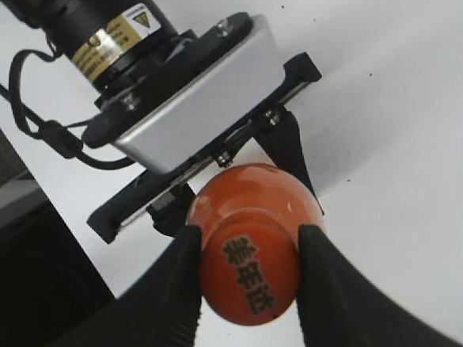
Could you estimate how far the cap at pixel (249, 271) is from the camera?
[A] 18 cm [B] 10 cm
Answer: [B]
